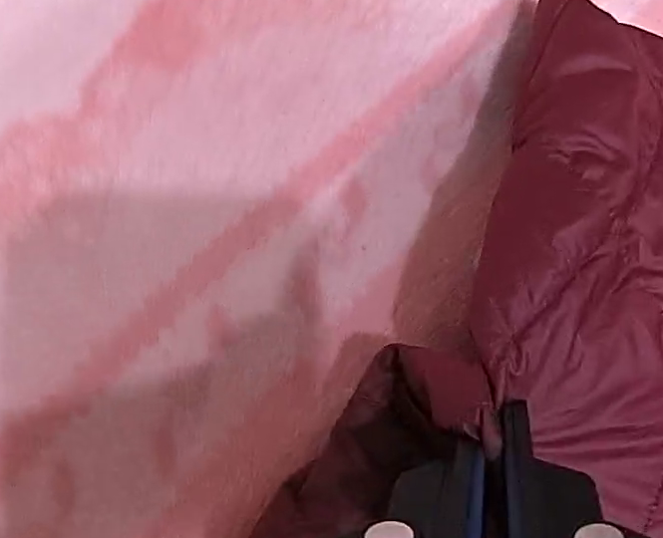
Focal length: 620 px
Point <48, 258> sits 6.2 inches from the camera.
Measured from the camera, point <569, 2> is 7.8 inches away.
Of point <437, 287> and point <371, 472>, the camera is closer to point <371, 472>.
